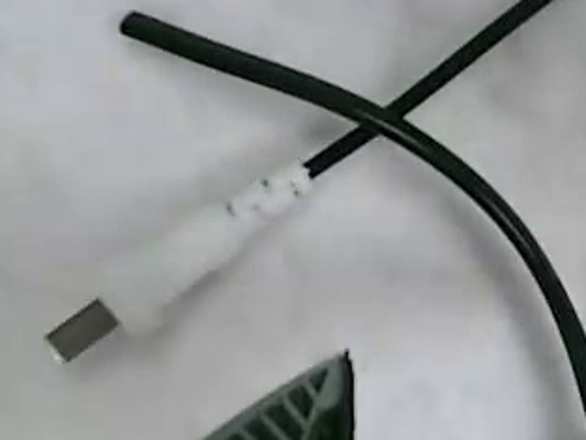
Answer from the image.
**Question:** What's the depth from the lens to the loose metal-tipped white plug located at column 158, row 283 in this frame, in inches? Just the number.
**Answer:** 5.8

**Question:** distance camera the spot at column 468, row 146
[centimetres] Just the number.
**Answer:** 14.8

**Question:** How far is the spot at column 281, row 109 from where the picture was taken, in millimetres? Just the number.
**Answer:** 151

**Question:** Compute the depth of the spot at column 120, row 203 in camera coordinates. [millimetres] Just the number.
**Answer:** 161

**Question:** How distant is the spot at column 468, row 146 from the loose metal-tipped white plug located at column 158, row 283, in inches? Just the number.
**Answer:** 2.3

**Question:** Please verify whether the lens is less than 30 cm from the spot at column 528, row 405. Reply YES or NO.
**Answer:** YES.

